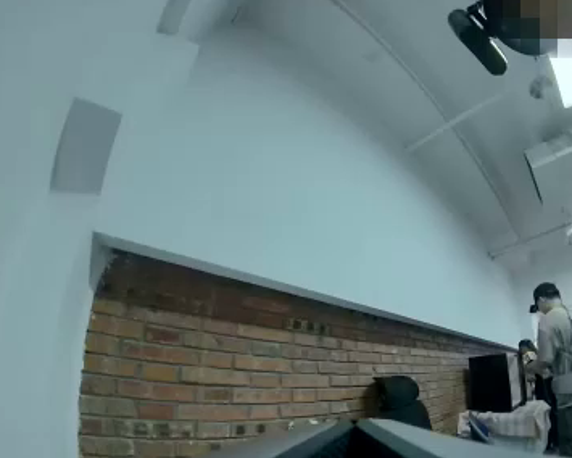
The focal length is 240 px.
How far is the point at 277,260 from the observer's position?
2.896ft

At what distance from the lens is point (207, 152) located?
3.078 feet

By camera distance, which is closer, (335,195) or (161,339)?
(161,339)

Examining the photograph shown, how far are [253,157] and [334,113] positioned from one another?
2.813 feet

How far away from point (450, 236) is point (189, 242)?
2183 millimetres

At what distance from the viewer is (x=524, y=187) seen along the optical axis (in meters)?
2.176

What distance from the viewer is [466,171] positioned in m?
2.160

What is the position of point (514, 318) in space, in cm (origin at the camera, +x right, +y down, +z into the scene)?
(364.7, 124.6, 263.4)

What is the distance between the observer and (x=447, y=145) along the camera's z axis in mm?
2003

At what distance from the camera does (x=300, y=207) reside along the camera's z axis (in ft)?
3.480

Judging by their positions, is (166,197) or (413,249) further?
(413,249)

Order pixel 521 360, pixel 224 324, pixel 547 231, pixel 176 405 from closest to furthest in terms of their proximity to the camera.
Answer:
pixel 176 405
pixel 224 324
pixel 521 360
pixel 547 231

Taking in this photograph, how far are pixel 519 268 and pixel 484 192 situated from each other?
8.395 ft

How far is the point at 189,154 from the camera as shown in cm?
89.5

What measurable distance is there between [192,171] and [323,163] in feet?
2.198

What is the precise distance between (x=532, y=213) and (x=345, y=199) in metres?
3.251

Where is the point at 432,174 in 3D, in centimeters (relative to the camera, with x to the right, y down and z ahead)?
(149.2, -64.4, 232.0)

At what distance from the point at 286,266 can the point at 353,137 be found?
3.714 feet

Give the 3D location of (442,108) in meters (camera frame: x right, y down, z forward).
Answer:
(1.212, -1.080, 1.760)

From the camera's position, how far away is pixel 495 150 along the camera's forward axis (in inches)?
78.35

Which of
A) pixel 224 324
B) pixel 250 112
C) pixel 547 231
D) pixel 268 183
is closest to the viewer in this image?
pixel 224 324

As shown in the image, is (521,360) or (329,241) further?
(521,360)

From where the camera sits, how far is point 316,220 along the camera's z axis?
1075 millimetres
